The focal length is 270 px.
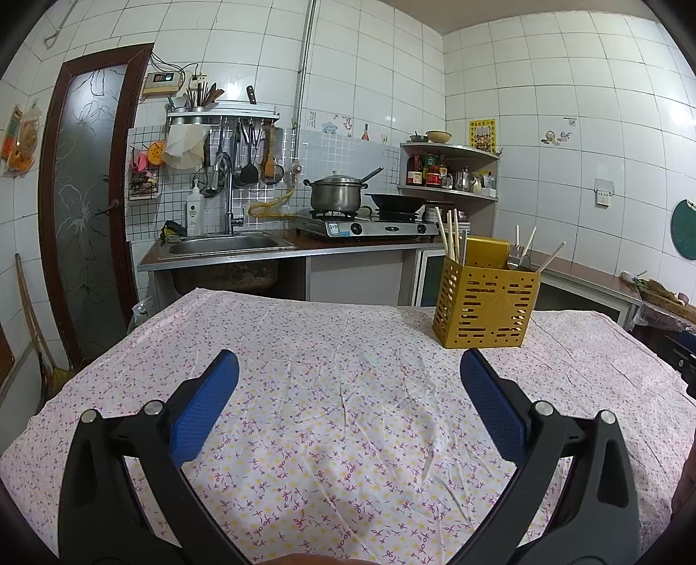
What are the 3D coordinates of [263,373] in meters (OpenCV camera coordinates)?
(-0.099, 0.112, 0.291)

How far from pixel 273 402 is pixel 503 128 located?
84.96 inches

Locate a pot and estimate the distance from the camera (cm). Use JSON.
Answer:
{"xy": [338, 192], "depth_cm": 118.2}

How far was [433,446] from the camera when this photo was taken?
0.20 metres

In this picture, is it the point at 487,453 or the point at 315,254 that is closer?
the point at 487,453

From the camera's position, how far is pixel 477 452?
0.621 ft

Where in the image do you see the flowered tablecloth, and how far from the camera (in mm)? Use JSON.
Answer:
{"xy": [326, 390], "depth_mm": 275}

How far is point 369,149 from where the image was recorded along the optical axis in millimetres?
1643

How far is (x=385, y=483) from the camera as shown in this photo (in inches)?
6.51

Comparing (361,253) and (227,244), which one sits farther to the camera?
(361,253)

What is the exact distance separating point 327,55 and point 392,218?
116.4 centimetres

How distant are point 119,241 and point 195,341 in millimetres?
1205

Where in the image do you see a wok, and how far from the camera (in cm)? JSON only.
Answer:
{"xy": [396, 202], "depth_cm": 139.5}

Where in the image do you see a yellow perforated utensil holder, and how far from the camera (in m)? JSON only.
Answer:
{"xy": [485, 304], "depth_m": 0.358}

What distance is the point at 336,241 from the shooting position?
1.11 meters

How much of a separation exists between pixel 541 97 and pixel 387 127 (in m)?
1.20

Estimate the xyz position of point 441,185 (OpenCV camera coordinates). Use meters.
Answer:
(0.653, -0.642, 1.711)

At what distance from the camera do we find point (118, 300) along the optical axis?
1.06 meters

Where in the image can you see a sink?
(225, 245)

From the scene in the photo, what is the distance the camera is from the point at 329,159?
59.49 inches

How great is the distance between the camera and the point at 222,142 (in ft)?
3.70

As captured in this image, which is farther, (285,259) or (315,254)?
(285,259)
